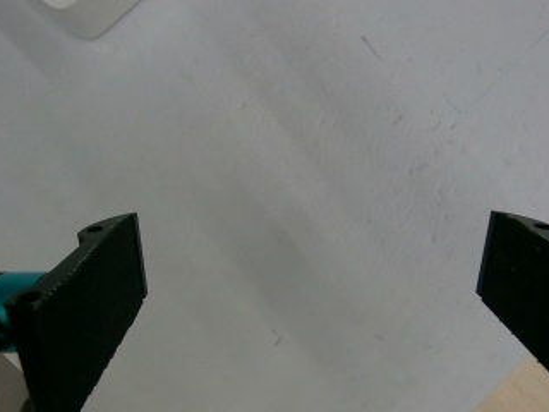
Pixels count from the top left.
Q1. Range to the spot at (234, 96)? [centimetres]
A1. 18.4 centimetres

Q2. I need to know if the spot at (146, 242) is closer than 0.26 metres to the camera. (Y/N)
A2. Y

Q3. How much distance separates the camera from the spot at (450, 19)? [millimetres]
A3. 192 millimetres

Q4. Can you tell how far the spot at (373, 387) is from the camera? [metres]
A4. 0.191 metres

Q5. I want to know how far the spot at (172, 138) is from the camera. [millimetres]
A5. 182 millimetres

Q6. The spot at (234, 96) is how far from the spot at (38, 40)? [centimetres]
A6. 9.7 centimetres

